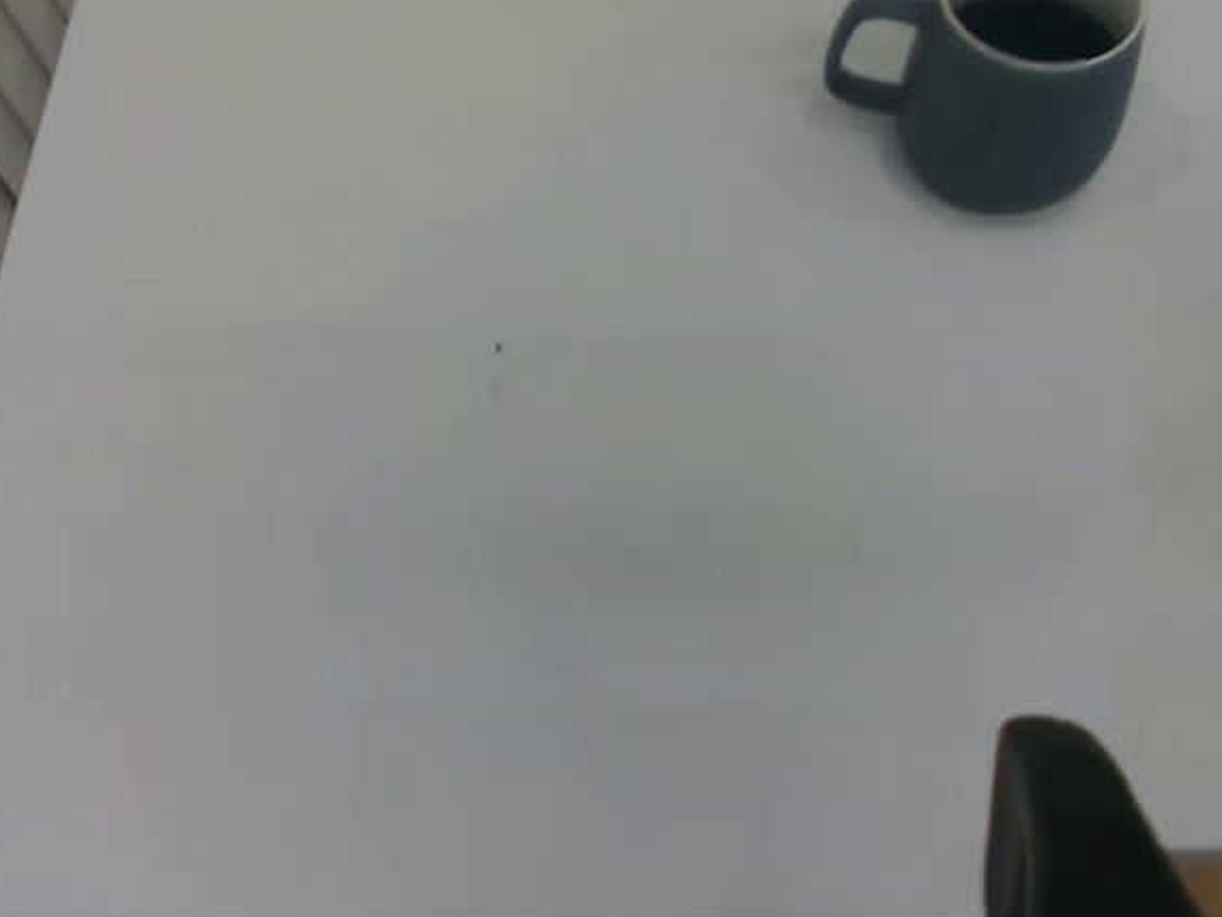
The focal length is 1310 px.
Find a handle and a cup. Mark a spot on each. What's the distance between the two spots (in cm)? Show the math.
Handle: pixel (920, 9), depth ≈ 54.9 cm
Cup: pixel (1010, 97), depth ≈ 52.1 cm
Difference across the image ≈ 5.5 cm
Depth difference = 54.9 - 52.1 = 2.8 cm
Distance = √(difference across the image² + depth difference²) = √(5.5² + 2.8²) = 6.2 cm
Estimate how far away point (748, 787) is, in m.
0.47
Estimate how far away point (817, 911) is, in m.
0.45
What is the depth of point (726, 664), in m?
0.49
